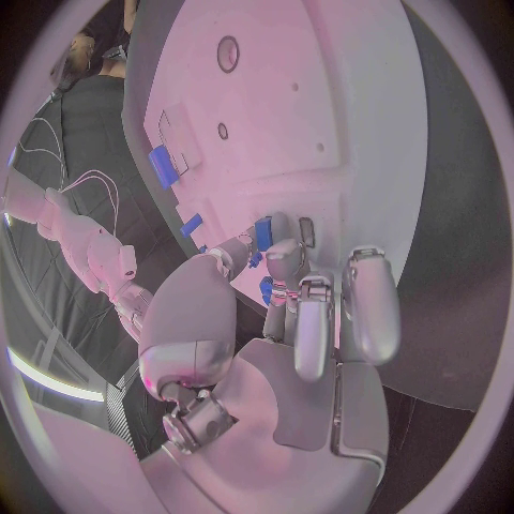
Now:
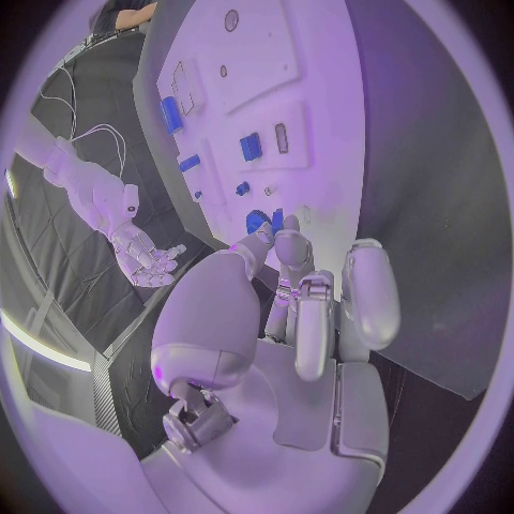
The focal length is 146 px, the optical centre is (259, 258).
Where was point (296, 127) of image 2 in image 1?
[328, 227]
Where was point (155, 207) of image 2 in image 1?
[158, 238]
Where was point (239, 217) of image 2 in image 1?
[251, 277]
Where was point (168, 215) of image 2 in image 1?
[171, 244]
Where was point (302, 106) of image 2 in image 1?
[339, 203]
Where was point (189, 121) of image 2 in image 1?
[185, 178]
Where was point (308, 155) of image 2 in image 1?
[340, 255]
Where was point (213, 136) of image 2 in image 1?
[216, 199]
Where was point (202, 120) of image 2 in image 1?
[201, 179]
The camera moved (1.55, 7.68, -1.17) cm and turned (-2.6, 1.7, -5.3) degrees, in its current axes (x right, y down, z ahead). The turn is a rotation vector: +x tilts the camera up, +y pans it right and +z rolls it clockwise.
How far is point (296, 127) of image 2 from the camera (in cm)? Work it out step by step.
Match in image 1: (328, 227)
Lens distortion: too large to triangulate
Depth ≈ 11.1 cm
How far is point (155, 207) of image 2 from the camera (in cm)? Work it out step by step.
Match in image 1: (158, 238)
Lens distortion: too large to triangulate
Depth ≈ 94.2 cm
